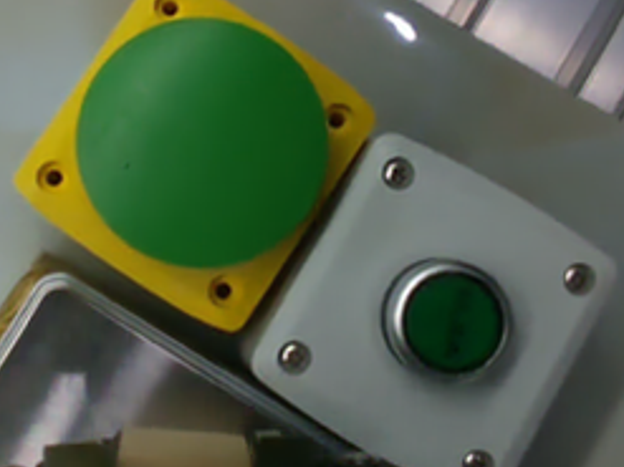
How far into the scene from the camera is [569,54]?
0.366m

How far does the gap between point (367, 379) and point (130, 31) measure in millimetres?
102

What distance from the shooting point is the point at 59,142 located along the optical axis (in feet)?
0.901

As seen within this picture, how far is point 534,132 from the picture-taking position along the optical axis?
1.184 feet

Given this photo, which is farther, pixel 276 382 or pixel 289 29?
pixel 289 29

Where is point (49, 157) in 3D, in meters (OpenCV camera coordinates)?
(-0.064, -0.018, 0.274)

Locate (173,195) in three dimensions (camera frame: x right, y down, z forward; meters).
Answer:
(-0.032, -0.009, 0.259)

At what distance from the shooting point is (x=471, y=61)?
0.357 m

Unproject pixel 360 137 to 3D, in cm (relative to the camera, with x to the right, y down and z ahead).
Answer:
(1.2, -2.4, 28.8)

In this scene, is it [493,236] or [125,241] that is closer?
[125,241]

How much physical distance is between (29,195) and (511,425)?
0.425ft

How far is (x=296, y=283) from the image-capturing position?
27.9 centimetres

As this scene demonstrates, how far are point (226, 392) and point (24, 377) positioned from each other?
0.049 metres

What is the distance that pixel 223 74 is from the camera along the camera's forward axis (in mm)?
259

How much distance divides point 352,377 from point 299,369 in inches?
0.50

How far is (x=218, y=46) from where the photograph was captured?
0.851 ft

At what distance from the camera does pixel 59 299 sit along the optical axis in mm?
276

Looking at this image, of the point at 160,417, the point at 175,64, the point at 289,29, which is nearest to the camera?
the point at 175,64

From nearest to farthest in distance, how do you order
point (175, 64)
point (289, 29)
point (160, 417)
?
point (175, 64) → point (160, 417) → point (289, 29)

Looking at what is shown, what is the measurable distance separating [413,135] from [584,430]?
0.340ft

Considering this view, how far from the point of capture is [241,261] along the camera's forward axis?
10.40 inches

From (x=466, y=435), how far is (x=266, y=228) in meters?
0.071

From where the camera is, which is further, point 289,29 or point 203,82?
point 289,29
